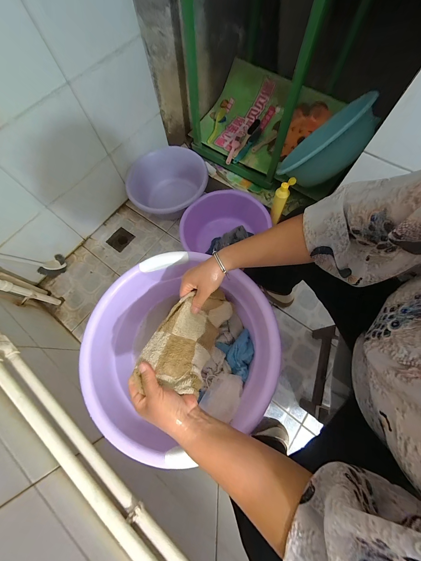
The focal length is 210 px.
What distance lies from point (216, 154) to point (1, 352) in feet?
3.71

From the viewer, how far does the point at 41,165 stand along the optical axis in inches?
28.82

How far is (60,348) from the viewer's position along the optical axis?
69.7cm

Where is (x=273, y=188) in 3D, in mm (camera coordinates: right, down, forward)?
(305, -448, 1008)

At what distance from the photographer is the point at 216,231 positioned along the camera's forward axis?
995 millimetres

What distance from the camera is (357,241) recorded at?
318mm

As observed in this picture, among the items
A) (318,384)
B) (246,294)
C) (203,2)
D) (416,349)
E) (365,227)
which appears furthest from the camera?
(203,2)

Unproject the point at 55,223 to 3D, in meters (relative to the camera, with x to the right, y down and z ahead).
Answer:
(-0.642, -0.235, 0.862)

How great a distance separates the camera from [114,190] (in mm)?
1000

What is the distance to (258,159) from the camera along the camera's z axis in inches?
40.02

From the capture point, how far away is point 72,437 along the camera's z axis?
0.39m

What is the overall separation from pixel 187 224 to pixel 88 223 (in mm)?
474

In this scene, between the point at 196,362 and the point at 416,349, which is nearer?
the point at 416,349

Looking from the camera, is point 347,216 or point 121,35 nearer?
point 347,216

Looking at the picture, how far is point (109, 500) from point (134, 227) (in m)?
0.95

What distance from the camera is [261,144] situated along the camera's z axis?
103.8cm

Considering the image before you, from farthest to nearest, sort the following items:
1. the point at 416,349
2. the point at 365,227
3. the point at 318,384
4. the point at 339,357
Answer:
the point at 318,384
the point at 339,357
the point at 365,227
the point at 416,349

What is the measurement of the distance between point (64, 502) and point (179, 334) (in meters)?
0.29

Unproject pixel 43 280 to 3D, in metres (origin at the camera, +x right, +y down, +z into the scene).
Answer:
(-0.766, 0.001, 0.956)

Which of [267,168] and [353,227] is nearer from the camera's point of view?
[353,227]

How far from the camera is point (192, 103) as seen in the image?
0.95 metres

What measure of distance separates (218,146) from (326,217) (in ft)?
3.17

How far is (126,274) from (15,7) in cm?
70.5
